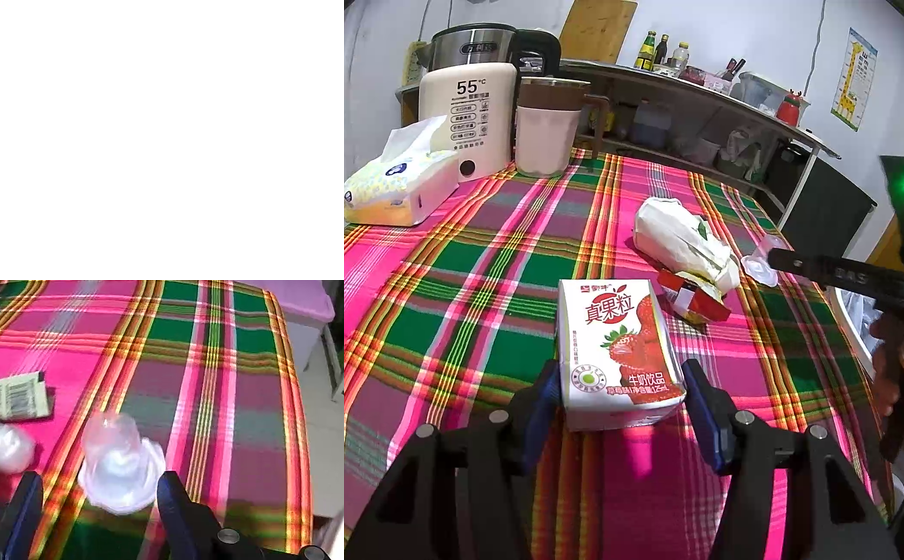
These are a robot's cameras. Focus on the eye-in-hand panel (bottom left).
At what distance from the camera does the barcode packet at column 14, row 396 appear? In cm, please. That's 17.5 centimeters.
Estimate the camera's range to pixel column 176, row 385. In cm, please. I'd estimate 21.1 centimeters.
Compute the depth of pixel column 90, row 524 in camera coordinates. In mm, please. Depth: 144 millimeters.
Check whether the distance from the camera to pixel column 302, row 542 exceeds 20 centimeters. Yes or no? No.
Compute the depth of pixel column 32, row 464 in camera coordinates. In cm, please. Its depth is about 16.3 centimeters.
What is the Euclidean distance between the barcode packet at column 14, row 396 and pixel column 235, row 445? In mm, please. It's about 143 millimeters.
